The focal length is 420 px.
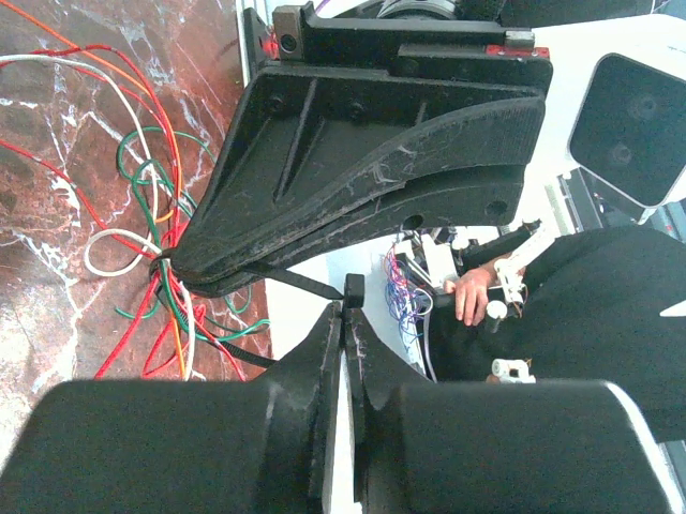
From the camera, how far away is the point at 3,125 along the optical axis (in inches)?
7.16

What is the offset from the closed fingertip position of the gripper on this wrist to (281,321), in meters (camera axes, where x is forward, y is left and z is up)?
(0.212, 0.048, -0.037)

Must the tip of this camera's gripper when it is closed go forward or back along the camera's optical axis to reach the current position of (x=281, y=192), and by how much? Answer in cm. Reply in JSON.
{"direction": "back", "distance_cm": 1.9}

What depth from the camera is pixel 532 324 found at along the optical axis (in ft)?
2.615

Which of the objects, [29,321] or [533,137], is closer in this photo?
[533,137]

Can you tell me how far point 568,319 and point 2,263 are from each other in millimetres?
839

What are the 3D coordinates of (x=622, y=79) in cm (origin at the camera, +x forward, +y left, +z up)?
(13.4, -9.0, 5.8)

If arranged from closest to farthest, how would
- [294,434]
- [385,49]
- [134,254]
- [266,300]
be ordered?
1. [294,434]
2. [385,49]
3. [134,254]
4. [266,300]

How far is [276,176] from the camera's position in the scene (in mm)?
137

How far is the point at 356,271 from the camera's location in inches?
22.99

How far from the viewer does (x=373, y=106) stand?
0.477ft

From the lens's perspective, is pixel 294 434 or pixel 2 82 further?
pixel 2 82

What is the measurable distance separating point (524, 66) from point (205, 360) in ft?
0.757

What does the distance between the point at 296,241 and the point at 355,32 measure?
77mm

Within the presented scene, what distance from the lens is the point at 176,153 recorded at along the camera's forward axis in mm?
285

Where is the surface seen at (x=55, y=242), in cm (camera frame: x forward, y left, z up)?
(19.0, 13.2, 0.7)

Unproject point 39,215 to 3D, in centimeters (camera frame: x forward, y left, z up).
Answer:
(18.6, 13.7, 1.9)

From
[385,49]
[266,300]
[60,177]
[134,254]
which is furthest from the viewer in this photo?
[266,300]

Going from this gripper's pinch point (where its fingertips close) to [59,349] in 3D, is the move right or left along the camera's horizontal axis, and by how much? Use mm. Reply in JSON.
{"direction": "left", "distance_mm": 116}

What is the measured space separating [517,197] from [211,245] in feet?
0.354

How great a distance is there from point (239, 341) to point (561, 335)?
66.9cm

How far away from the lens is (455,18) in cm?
18.2

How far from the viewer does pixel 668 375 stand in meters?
0.691

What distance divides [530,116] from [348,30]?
0.224 ft

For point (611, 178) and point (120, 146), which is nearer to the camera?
point (611, 178)

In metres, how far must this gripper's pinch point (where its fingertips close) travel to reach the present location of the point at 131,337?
0.124

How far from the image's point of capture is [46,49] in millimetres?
212
